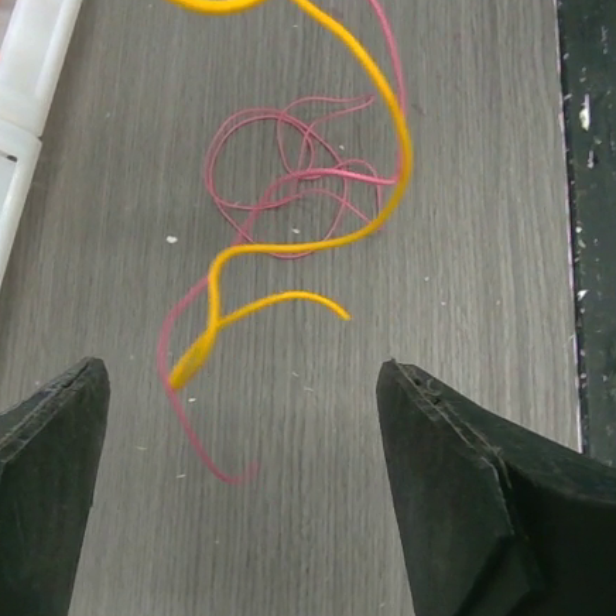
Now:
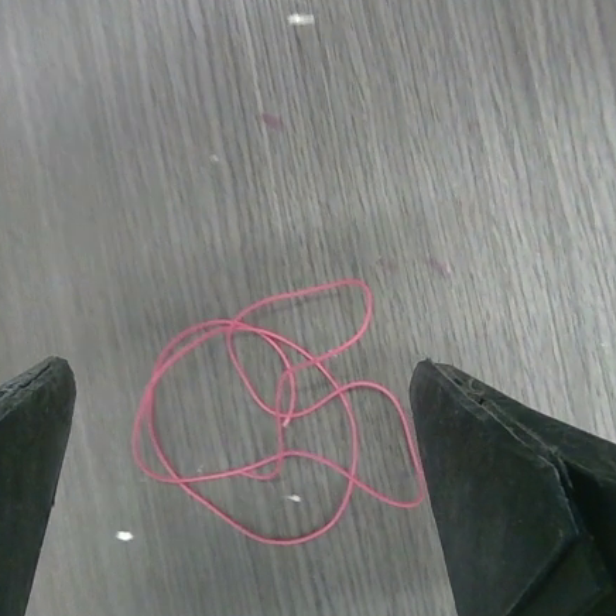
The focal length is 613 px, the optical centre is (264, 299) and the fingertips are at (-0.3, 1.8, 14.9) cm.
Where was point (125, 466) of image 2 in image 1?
[187, 194]
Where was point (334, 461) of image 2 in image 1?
[327, 212]
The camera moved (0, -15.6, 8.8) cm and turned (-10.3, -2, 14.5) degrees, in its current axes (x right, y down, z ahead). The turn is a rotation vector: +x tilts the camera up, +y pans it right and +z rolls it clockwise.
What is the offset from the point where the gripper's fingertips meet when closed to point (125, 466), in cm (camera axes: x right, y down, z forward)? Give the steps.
Match in image 1: (187, 194)
Lens distortion: small
Corrected for the turn = (187, 194) rotated by (10.3, 2, -14.5) degrees = (166, 99)
Shift in y = 99 - 466 = -367 px
Pixels from centre = 99 - 299 = -200 px
Depth = (focal length × move down - pixels from centre × move ahead) / shift = (613 × (-15.6) - (-200) × 8.8) / (-367) = (-9562.8 - (-1760)) / (-367) = -7802.8 / (-367) = 21.3 cm
Right of the camera = (x - centre x) × depth / focal length = (125 - 264) × 21.3 / 613 = -4.8 cm
Down from the camera = (y - centre y) × depth / focal length = (466 - 299) × 21.3 / 613 = 5.8 cm
Offset = (right, down, depth) - fingertips = (-4.8, 5.8, 21.3) - (-0.3, 1.8, 14.9) = (-4.5, 4.0, 6.4) cm
Between the fingers? no
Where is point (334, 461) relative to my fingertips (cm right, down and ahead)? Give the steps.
Match in image 1: (327, 212)
Lens distortion: small
Corrected for the turn = (327, 212) rotated by (10.3, 2, -14.5) degrees = (313, 79)
Shift in y = 79 - 461 = -382 px
Pixels from centre = 79 - 299 = -220 px
Depth = (focal length × move down - pixels from centre × move ahead) / shift = (613 × (-15.6) - (-220) × 8.8) / (-382) = (-9562.8 - (-1936)) / (-382) = -7626.8 / (-382) = 20.0 cm
Right of the camera = (x - centre x) × depth / focal length = (334 - 264) × 20.0 / 613 = 2.3 cm
Down from the camera = (y - centre y) × depth / focal length = (461 - 299) × 20.0 / 613 = 5.3 cm
Offset = (right, down, depth) - fingertips = (2.3, 5.3, 20.0) - (-0.3, 1.8, 14.9) = (2.6, 3.5, 5.1) cm
Between the fingers? no
